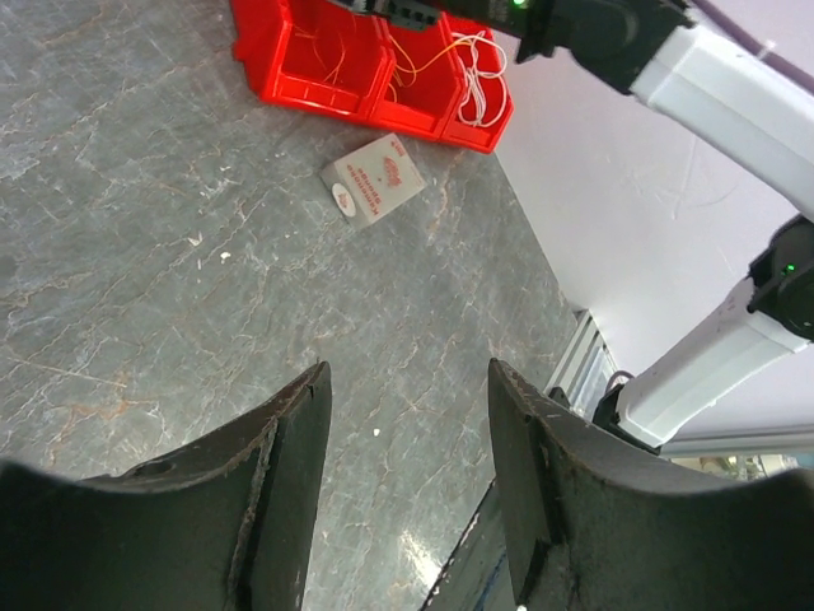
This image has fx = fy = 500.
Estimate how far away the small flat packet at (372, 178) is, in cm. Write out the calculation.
True size: about 6.8 cm
Edges: (355, 150), (392, 210)
Size in the image = sqrt((392 - 355)^2 + (210 - 150)^2) = 70 px
Depth = focal length * true size / size in the image = 500 * 6.8 / 70 = 48.6 cm
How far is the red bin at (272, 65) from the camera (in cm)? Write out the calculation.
True size: about 13.9 cm
Edges: (238, 38), (390, 71)
Size in the image = sqrt((390 - 238)^2 + (71 - 38)^2) = 156 px
Depth = focal length * true size / size in the image = 500 * 13.9 / 156 = 44.6 cm
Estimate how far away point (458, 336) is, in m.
0.582
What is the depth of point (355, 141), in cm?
53.3
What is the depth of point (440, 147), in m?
0.653
